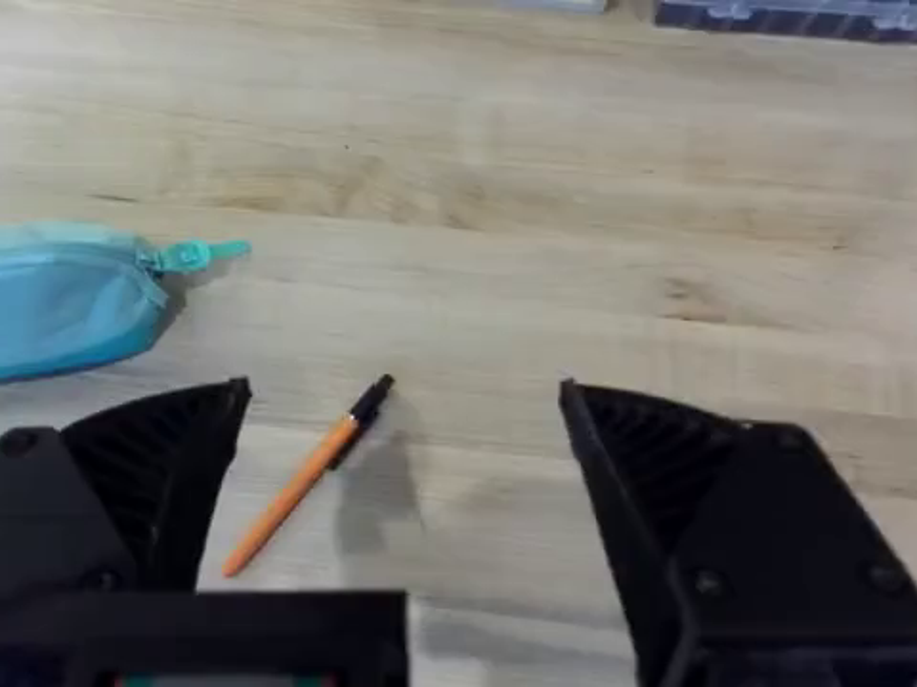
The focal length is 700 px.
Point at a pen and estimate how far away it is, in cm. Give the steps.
Location: (354, 422)
Edges: (228, 576), (390, 378)
Apparent size = sqrt((390 - 228)**2 + (576 - 378)**2) = 256 px
Actual size ~ 14.5 cm
Distance = focal length * actual size / apparent size = 700 * 14.5 / 256 = 39.6 cm
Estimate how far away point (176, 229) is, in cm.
45.1
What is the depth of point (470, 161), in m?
0.45
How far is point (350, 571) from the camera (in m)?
0.40
